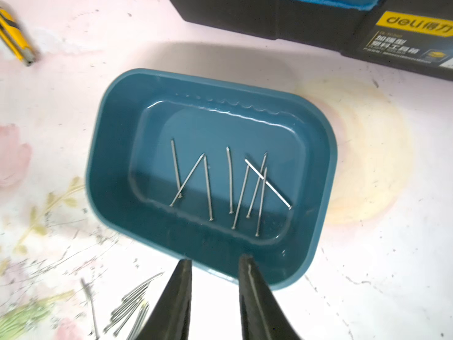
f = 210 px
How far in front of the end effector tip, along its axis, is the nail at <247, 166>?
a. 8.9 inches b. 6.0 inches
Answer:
b. 6.0 inches
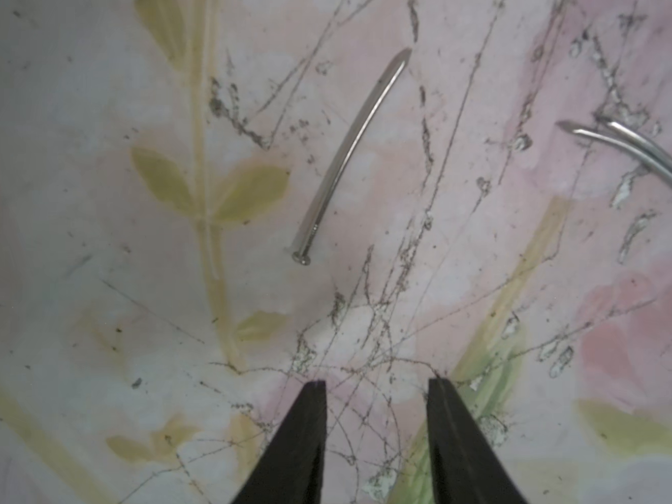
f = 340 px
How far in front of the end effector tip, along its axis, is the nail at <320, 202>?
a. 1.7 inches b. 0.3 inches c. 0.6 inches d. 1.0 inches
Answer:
a. 1.7 inches
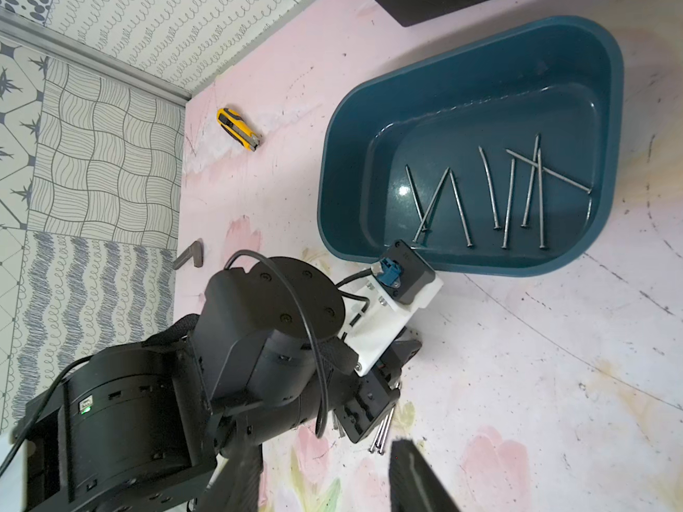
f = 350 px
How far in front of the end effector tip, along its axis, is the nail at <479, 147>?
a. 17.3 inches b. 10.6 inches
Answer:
b. 10.6 inches
